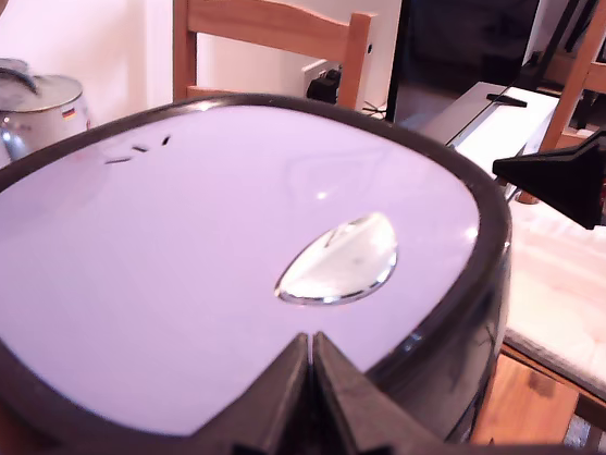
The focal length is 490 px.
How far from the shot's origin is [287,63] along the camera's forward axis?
123.3cm

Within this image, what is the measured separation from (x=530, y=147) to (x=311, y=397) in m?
1.727

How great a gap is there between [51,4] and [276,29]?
32.2 centimetres

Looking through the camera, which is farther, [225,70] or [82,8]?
[225,70]

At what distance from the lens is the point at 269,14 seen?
28.78 inches

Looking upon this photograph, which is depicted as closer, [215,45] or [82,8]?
[82,8]

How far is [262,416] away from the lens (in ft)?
0.287

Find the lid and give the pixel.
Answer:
(188, 257)

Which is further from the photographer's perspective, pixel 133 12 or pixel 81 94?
pixel 133 12

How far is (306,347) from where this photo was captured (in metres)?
0.120

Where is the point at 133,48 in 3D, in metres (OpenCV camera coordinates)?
(-0.290, -0.306, 0.841)

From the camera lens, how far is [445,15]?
39.09 inches

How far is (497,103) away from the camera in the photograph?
177.9cm

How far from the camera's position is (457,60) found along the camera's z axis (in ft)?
3.847

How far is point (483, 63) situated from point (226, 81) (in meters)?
0.736

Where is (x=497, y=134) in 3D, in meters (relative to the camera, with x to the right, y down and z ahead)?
(0.617, -0.295, 1.589)

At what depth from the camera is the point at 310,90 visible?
1.366 metres

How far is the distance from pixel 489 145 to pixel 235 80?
2.753ft
